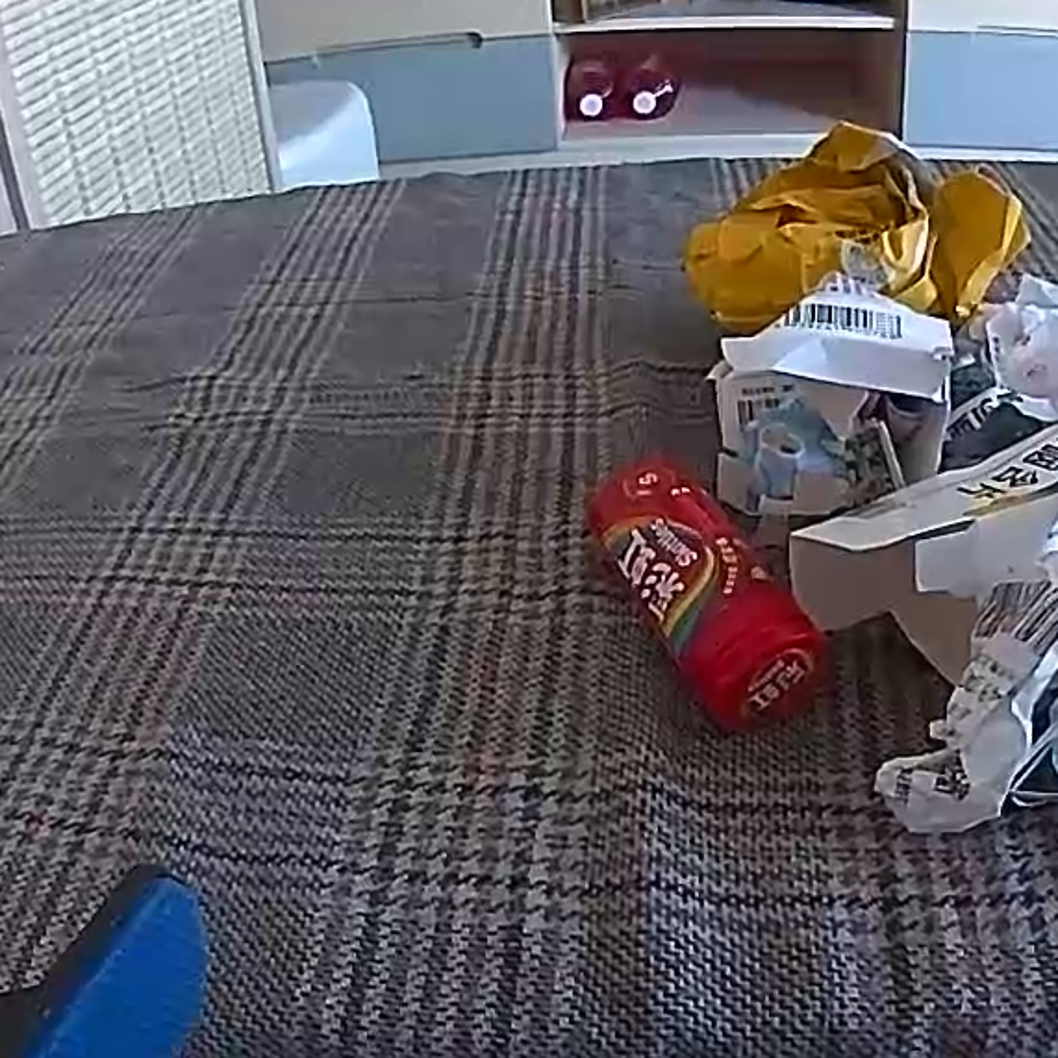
<question>Is the red tube lost if only the right half of the frame is kept?</question>
<answer>no</answer>
<question>A person stands in front of the camera, facing it. Which of their hands, right or left, is farther from the crumpled yellow wrapper?</question>
<answer>right</answer>
<question>If the robot must leave behind whichever item appears nearer the bottom of the photo, which of the red tube or the crumpled yellow wrapper does it take?</question>
<answer>the crumpled yellow wrapper</answer>
<question>Suppose you tipped the photo onto its side so its top edge faced right. Which of the crumpled yellow wrapper or the red tube would sit nearer the left edge?</question>
<answer>the red tube</answer>
<question>Would the crumpled yellow wrapper be right of centre in a horizontally flipped copy of this image?</question>
<answer>no</answer>
<question>Sharing only one half of the picture, right or left, which half would mostly leave out the red tube?</question>
<answer>left</answer>
